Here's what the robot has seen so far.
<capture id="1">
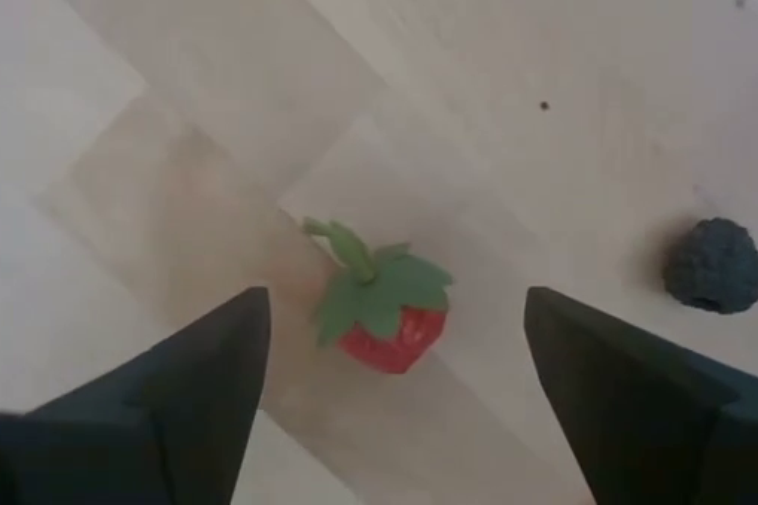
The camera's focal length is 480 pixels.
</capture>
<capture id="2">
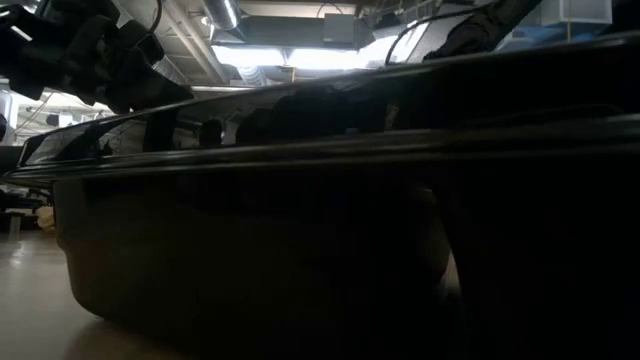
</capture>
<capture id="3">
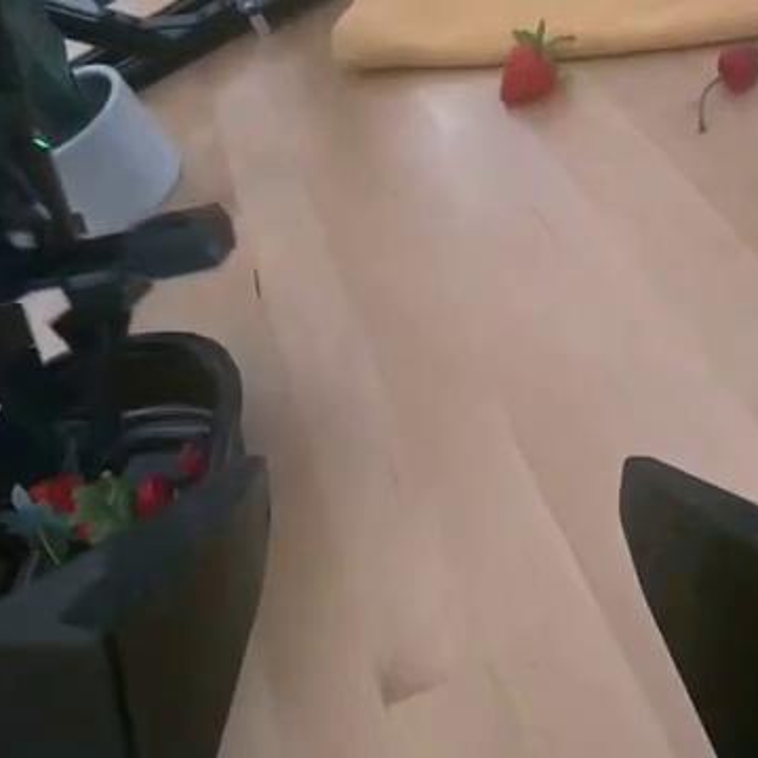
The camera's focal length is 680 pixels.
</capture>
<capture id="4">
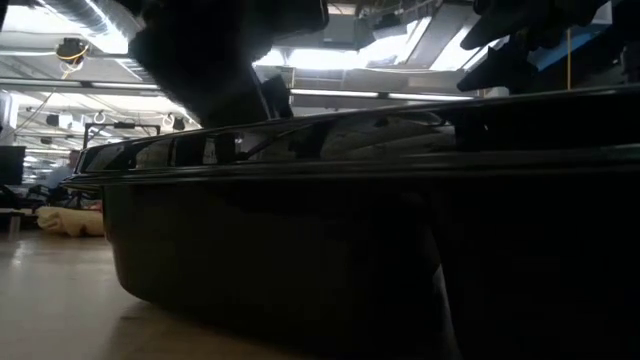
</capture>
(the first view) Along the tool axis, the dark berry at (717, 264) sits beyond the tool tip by 3.2 cm.
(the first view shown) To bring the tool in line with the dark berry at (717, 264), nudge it right.
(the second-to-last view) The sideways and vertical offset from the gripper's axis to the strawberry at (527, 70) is 6.9 cm to the right and 8.7 cm up.
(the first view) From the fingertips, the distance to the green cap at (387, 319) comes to 0.4 cm.
